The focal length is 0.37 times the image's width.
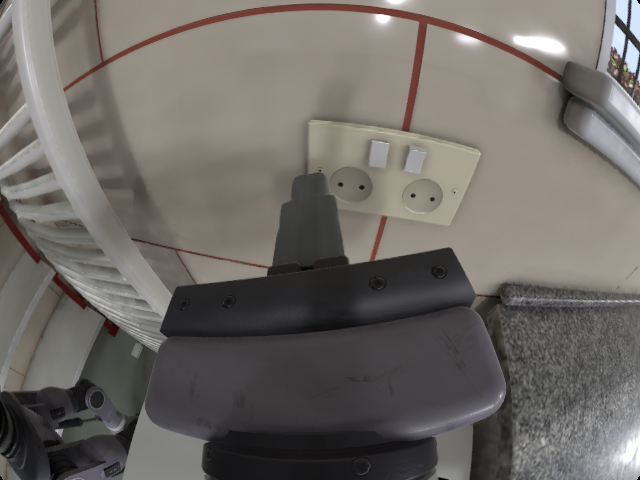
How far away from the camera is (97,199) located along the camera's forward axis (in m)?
0.17

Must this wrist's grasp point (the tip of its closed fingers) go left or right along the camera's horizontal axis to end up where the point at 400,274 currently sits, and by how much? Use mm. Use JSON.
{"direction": "right", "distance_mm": 26}

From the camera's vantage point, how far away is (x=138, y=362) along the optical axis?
956 mm

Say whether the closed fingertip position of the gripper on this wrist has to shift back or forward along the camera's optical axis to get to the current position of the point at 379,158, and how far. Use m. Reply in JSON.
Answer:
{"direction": "forward", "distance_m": 0.026}

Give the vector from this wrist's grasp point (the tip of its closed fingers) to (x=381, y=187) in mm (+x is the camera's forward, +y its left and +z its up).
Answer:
(52, -59, 16)

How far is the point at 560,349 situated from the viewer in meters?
0.21

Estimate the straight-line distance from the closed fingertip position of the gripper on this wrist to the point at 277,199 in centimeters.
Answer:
10.3

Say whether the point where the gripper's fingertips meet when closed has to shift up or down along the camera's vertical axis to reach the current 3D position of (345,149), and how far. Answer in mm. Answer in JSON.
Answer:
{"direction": "up", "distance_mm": 43}

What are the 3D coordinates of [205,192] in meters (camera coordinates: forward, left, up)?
(0.253, 0.133, 0.055)

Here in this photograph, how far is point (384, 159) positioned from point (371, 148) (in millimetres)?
14

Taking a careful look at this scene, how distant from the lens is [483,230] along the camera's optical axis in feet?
0.73

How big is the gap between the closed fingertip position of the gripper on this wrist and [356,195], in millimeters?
74

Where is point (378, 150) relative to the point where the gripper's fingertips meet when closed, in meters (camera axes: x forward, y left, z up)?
(0.022, -0.050, 0.039)

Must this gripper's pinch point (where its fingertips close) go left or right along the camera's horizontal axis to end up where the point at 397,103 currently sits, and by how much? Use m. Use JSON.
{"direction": "right", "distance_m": 0.063}

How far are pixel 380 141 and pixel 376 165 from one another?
20 millimetres

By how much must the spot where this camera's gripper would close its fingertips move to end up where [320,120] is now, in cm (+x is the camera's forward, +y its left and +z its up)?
(2.3, -0.5, 6.5)

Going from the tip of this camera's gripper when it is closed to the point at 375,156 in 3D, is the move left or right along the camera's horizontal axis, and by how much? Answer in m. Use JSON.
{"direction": "right", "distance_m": 0.048}

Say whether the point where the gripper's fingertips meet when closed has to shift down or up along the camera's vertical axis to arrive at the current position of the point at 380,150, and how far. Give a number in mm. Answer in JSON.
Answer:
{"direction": "up", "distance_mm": 39}

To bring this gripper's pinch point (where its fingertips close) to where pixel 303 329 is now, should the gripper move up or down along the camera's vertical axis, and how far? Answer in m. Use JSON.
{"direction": "down", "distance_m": 0.052}

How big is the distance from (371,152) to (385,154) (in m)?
0.01
